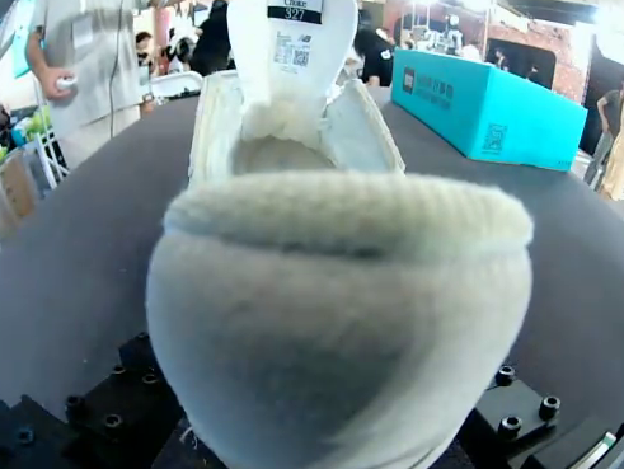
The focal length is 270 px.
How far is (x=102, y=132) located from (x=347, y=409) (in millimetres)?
962

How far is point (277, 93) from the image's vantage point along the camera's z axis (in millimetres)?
134

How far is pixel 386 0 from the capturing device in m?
3.463

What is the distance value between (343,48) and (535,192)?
0.330 meters

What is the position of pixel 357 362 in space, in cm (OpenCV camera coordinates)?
(0.7, 2.0, 3.7)

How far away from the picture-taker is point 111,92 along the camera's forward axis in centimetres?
58.4

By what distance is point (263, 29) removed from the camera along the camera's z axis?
105mm

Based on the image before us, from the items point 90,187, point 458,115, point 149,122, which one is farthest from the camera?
point 149,122

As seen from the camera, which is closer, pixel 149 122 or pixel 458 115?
pixel 458 115

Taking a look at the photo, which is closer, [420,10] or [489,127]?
[489,127]

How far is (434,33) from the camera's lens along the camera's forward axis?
3180mm

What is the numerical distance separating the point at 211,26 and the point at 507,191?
8.332 ft

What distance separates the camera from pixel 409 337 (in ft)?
0.122

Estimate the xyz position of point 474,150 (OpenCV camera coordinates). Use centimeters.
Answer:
(23.0, -11.7, 31.5)

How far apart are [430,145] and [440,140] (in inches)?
1.59

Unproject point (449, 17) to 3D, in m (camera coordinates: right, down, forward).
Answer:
(2.162, -3.392, 2.736)

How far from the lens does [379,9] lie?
144.40 inches

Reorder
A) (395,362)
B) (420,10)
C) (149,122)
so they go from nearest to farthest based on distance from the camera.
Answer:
1. (395,362)
2. (149,122)
3. (420,10)

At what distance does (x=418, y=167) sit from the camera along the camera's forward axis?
29.6cm

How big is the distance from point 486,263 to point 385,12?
5709mm

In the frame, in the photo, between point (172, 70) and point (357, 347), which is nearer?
point (357, 347)

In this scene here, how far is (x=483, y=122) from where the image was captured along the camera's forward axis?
0.941 ft

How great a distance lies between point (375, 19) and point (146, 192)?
222.15 inches
